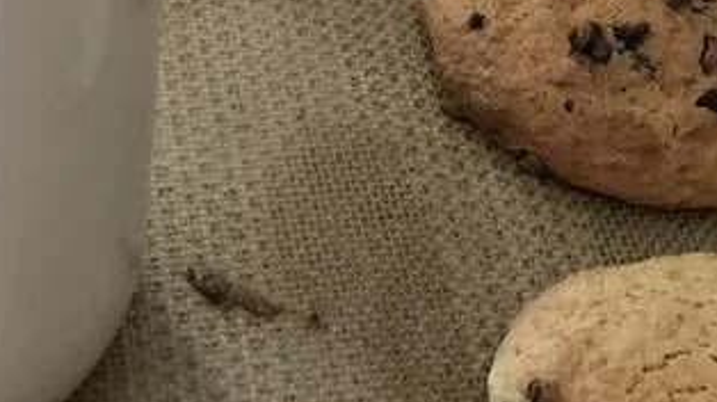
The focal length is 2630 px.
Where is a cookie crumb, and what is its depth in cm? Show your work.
Location: (231, 293)
Edge pixels: (186, 275), (282, 314)
Apparent span = √((282 − 186)² + (314 − 275)²) = 104 px
Real span ≈ 1.8 cm
Depth = focal length × real span ÷ apparent span = 2630 × 1.8 ÷ 104 = 45.5 cm
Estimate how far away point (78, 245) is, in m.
0.395
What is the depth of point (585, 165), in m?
0.478
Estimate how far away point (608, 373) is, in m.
0.434
